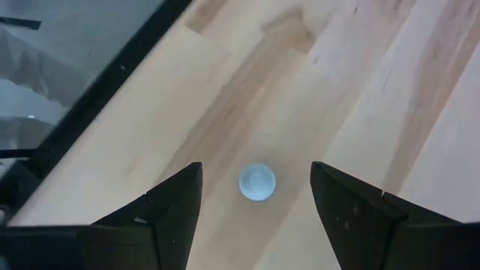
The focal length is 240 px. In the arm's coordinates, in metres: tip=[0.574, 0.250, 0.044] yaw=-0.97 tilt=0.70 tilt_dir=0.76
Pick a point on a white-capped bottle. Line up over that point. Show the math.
White-capped bottle: at (257, 182)
Where the gripper would land: (261, 176)
Offset right in the image ≈ -0.002 m
Offset up in the image ≈ -0.002 m
Image right, in the arm's axes = (cos(yaw), sin(yaw)) = (cos(-0.97), sin(-0.97)) = (0.565, -0.825)
Image up, in the arm's axes = (-sin(yaw), cos(yaw)) = (0.825, 0.565)
Move = offset right × image right + offset up × image up = -0.002 × (0.565, -0.825) + (-0.002) × (0.825, 0.565) = (-0.003, 0.001) m
Goal = tip + move = (0.574, 0.250) + (-0.003, 0.001) = (0.571, 0.251) m
Distance to move = √((-0.003)² + 0.001²) = 0.003 m
Already lined up (within 0.02 m)? 0.003 < 0.02, so yes
